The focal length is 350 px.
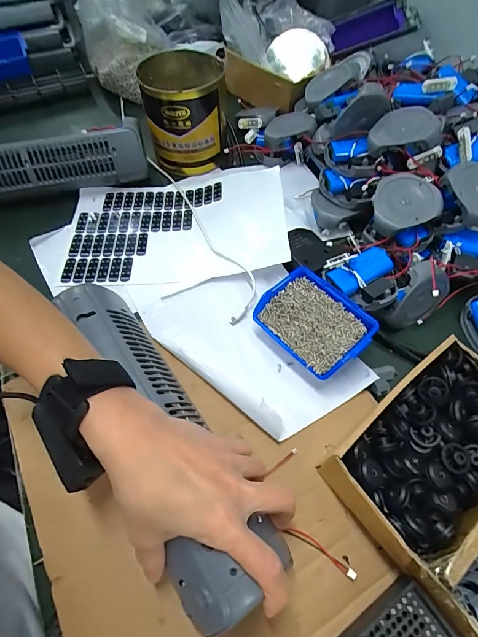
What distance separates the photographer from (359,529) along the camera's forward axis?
1.009 feet

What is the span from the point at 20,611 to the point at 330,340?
35.4 cm

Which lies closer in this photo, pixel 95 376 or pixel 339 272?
pixel 95 376

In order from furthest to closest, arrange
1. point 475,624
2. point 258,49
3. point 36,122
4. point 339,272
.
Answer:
point 258,49
point 36,122
point 339,272
point 475,624

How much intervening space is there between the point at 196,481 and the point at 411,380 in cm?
20.0

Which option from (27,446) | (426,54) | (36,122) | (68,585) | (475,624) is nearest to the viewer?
(475,624)

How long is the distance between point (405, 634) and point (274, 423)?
176 millimetres

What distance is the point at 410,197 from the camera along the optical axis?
0.416 m

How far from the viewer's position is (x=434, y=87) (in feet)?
1.436

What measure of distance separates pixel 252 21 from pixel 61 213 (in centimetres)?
47.9

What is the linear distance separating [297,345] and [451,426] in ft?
0.497

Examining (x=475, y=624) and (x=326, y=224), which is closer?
(x=475, y=624)

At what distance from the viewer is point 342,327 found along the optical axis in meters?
0.367

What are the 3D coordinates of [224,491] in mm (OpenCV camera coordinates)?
(-10, 115, 237)

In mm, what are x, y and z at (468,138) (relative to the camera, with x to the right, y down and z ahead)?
(268, -210, 414)

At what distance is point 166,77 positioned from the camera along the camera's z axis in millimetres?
495

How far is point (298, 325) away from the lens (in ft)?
1.227

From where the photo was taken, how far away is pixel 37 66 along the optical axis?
60.5 centimetres

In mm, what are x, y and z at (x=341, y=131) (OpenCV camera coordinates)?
(139, -254, 480)

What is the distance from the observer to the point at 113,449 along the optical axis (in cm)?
22.2

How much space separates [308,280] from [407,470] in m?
0.206

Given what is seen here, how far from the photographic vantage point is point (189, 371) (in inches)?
14.81

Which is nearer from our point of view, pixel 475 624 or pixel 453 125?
pixel 475 624
